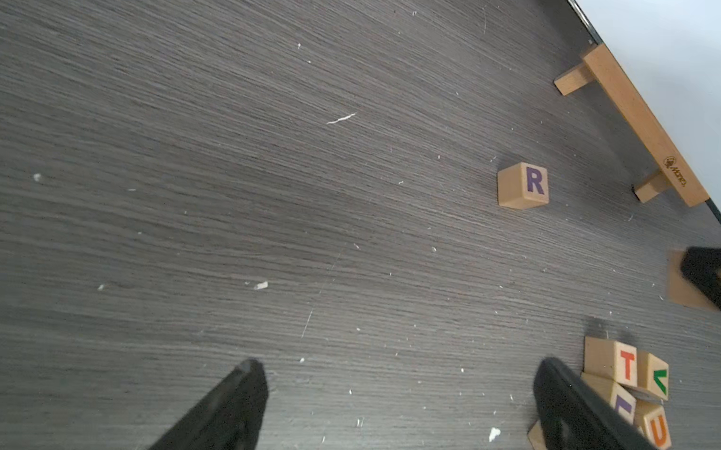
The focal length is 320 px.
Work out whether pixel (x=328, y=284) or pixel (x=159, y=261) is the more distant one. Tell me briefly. Farther: pixel (x=328, y=284)
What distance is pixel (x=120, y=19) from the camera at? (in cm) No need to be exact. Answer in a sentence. That's 19cm.
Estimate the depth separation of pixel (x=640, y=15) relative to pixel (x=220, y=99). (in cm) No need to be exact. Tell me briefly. By about 5cm.
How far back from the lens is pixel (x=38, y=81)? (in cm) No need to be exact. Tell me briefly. Somewhere near 17cm.
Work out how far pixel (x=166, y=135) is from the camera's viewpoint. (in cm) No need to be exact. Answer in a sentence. It's roughly 19cm from the lens.
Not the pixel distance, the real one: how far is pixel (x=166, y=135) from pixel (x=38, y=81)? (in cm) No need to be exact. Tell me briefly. Best guess: 6cm.
